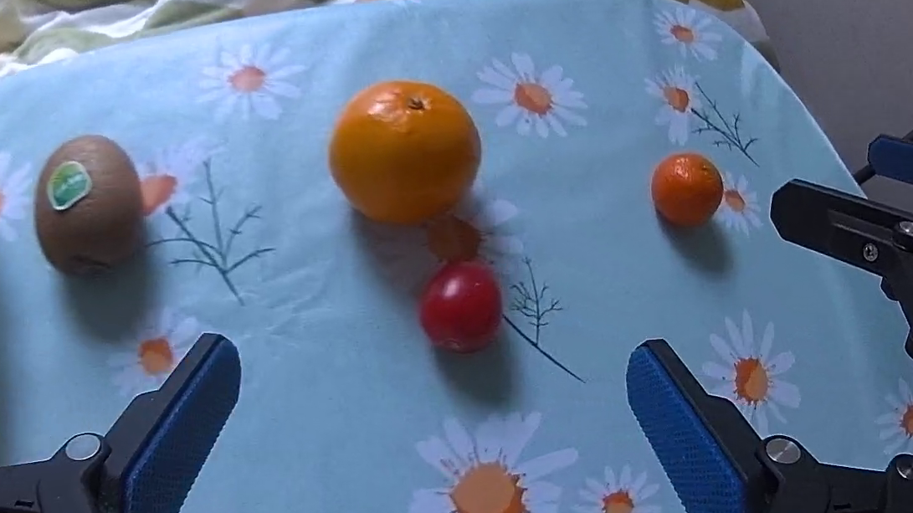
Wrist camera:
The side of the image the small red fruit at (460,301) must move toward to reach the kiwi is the left.
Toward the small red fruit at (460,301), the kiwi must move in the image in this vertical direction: down.
